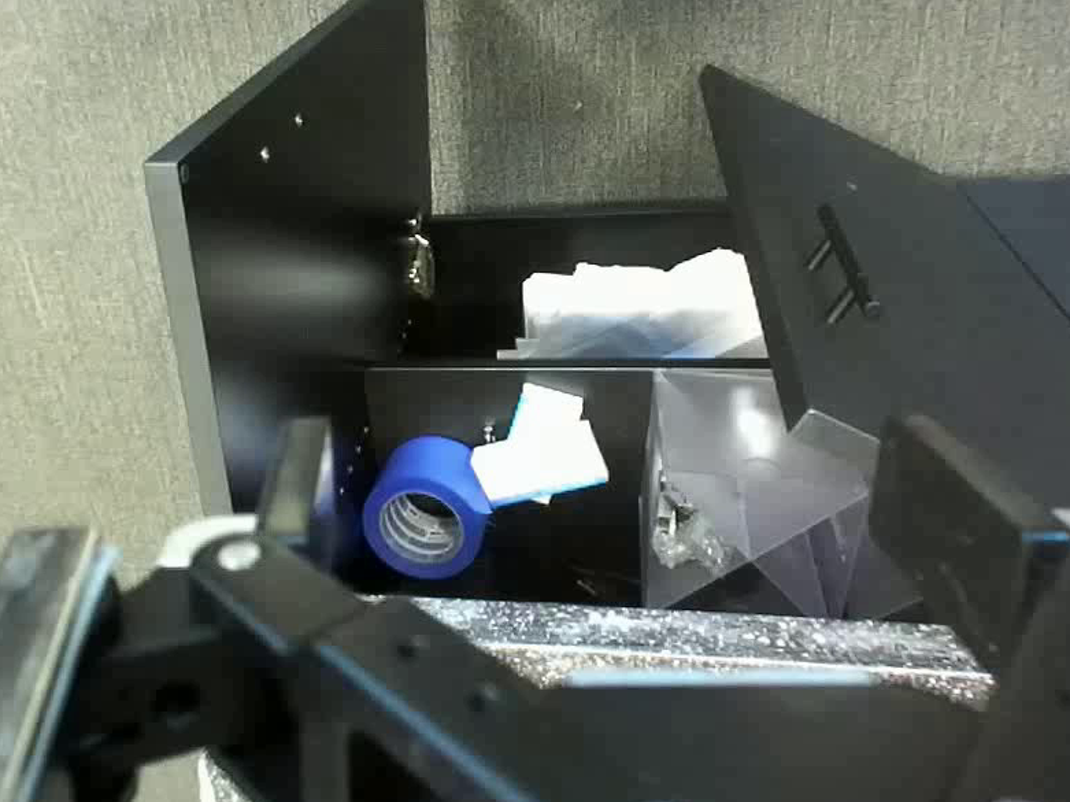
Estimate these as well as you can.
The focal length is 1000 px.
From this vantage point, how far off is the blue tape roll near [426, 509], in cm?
97.4cm
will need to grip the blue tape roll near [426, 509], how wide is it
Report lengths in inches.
4.4in
